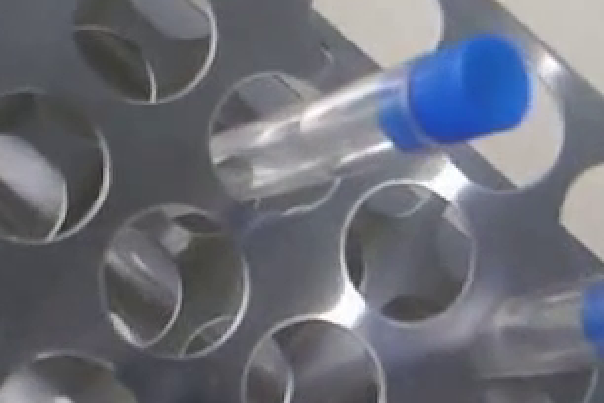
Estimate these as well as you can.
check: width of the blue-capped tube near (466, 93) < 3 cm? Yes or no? yes
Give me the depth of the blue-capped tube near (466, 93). Depth: 11.5 cm.
